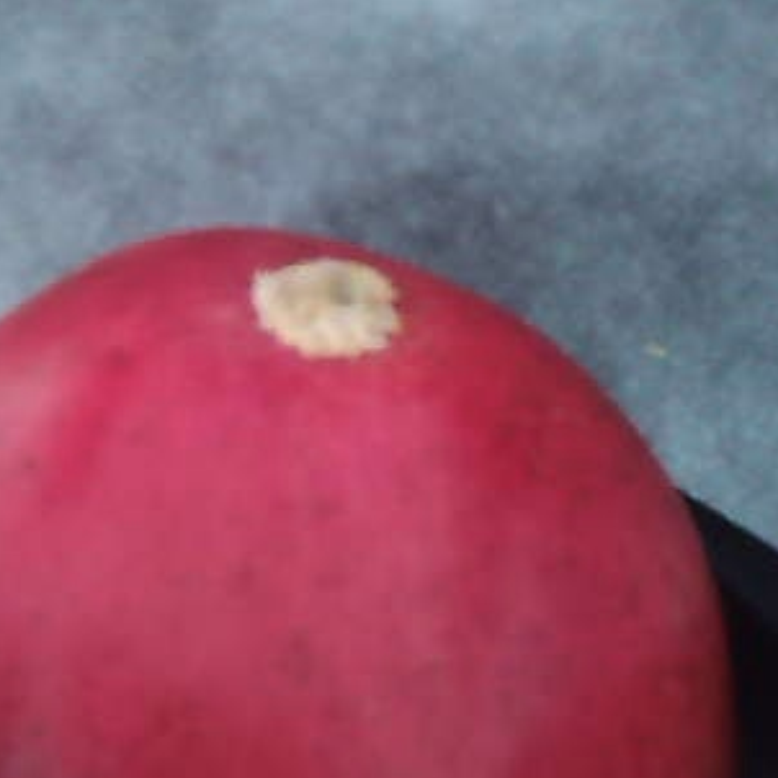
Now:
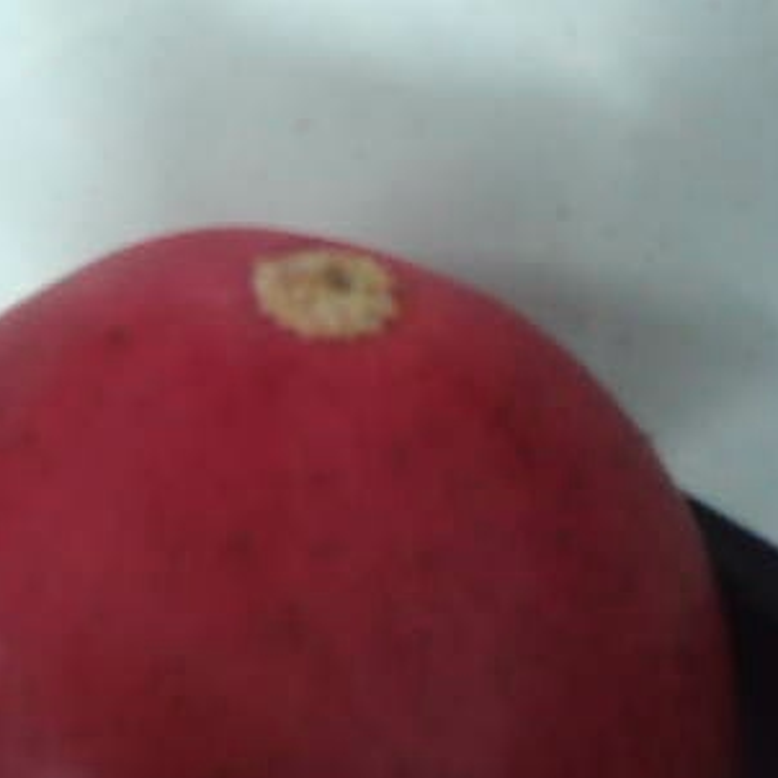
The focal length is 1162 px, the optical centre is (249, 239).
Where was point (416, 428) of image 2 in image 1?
moved
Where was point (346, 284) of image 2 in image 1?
moved
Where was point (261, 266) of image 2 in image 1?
moved
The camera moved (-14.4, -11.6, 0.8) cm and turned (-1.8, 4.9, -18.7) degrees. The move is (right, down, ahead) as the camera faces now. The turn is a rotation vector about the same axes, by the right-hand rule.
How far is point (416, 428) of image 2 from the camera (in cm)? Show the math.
Same point in image 1: it moved, so can't triangulate
Estimated depth ≈ 7.8 cm
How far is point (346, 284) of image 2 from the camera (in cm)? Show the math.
Same point in image 1: it moved, so can't triangulate
Estimated depth ≈ 8.8 cm
